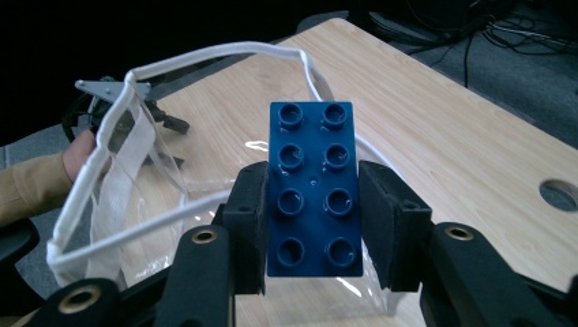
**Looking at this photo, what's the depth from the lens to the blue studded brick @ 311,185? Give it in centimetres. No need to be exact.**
roughly 11 cm

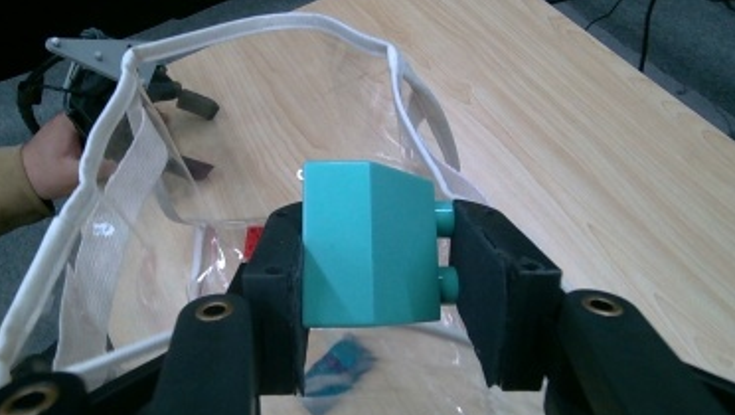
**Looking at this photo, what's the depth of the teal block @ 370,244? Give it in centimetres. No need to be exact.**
roughly 9 cm

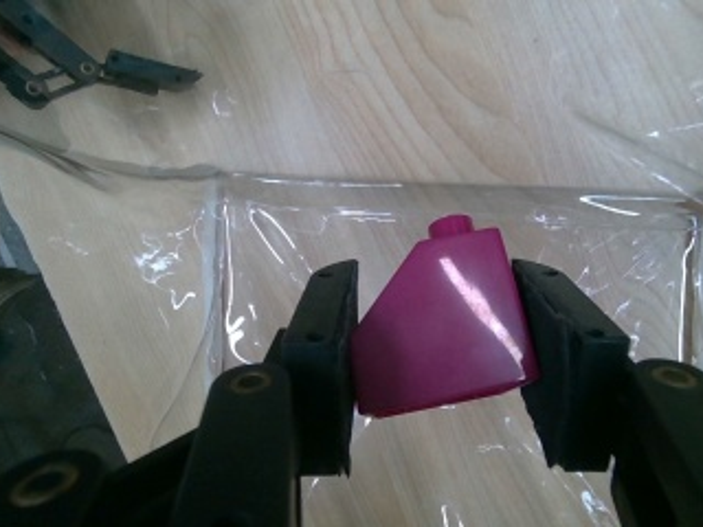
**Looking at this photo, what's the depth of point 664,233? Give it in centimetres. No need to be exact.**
roughly 21 cm

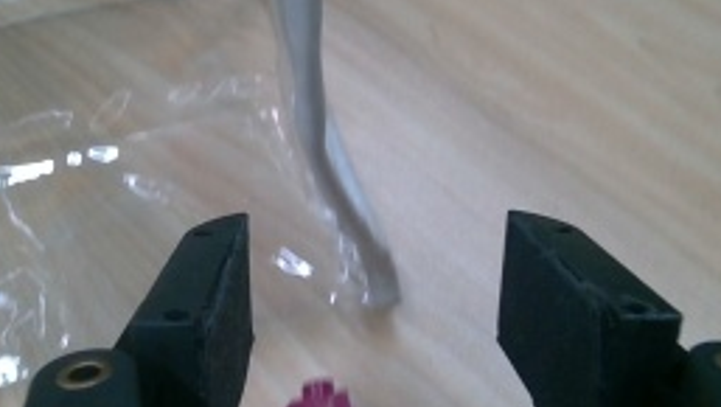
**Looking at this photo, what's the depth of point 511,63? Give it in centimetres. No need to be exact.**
roughly 27 cm

